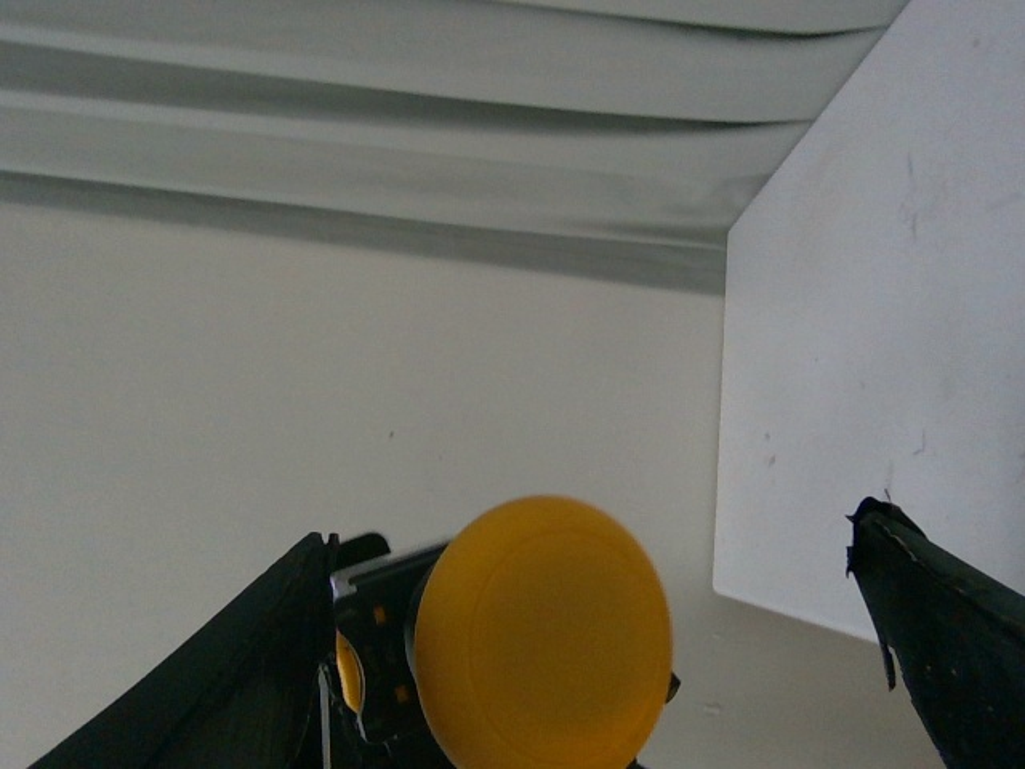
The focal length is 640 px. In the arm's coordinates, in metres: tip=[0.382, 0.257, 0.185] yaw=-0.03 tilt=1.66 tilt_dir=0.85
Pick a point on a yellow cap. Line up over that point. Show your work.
Yellow cap: at (542, 644)
Spot straight below the gripper: right of the picture
Error right in the picture ≈ -0.012 m
Error up in the picture ≈ -0.020 m
Picture right, in the arm's axes = (cos(yaw), sin(yaw)) = (cos(-0.03), sin(-0.03)) = (1.000, -0.030)
Picture up, in the arm's axes = (-sin(yaw), cos(yaw)) = (0.030, 1.000)
Move = error right · picture right + error up · picture up = -0.012 · (1.000, -0.030) + (-0.020) · (0.030, 1.000) = (-0.013, -0.020) m
Goal = tip + move = (0.382, 0.257) + (-0.013, -0.020) = (0.369, 0.237) m
Distance to move = √((-0.013)² + (-0.020)²) = 0.024 m
Lined up to begin with (within 0.02 m)? 0.024 ≥ 0.02, so no
